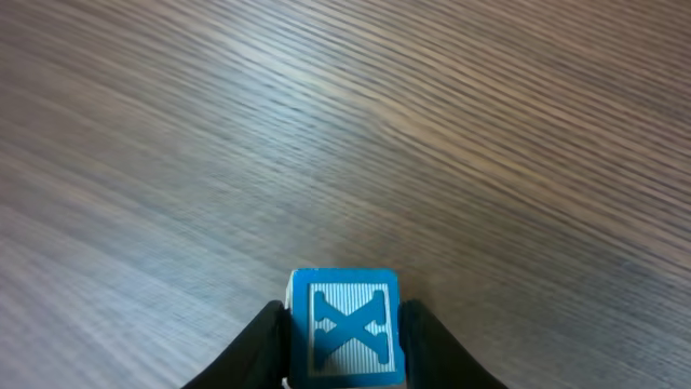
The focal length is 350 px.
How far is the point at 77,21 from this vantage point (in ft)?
0.512

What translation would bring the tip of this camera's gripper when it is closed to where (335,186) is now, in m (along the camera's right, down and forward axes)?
(-0.003, -0.037, 0.043)

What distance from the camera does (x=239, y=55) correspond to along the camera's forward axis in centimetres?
14.4

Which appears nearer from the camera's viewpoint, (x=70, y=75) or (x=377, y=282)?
(x=377, y=282)

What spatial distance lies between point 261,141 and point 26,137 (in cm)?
11.5

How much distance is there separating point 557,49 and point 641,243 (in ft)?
0.247

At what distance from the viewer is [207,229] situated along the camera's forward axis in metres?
0.147

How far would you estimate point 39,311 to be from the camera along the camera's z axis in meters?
0.161

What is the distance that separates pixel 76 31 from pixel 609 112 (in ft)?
0.730

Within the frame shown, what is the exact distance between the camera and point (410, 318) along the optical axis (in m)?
0.084

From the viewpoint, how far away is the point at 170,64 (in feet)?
0.489

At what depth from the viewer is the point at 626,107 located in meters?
0.122

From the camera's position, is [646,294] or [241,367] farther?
[646,294]

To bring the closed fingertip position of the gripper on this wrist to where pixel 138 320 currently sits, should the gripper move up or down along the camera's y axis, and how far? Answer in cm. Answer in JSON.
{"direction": "down", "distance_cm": 2.1}

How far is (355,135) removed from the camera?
0.137 meters

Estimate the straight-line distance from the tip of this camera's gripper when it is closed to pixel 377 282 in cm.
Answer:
1.4

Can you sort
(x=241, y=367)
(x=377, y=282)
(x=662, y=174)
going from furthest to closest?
(x=662, y=174) > (x=377, y=282) > (x=241, y=367)

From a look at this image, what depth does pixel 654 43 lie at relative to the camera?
0.121 meters

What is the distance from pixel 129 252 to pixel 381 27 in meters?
0.143

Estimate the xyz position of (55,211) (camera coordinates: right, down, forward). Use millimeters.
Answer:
(-133, 7, 159)

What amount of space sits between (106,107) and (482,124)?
159 millimetres

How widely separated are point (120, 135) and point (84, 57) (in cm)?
4.0

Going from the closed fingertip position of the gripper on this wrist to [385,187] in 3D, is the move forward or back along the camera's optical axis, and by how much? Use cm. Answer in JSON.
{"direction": "forward", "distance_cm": 4.0}

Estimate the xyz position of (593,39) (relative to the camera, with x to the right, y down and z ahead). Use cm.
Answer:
(8.8, -5.6, 12.4)

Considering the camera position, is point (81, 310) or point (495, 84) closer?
point (495, 84)

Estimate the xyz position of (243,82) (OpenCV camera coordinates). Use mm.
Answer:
(-42, -47, 144)

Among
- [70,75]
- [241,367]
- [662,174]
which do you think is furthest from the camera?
[70,75]
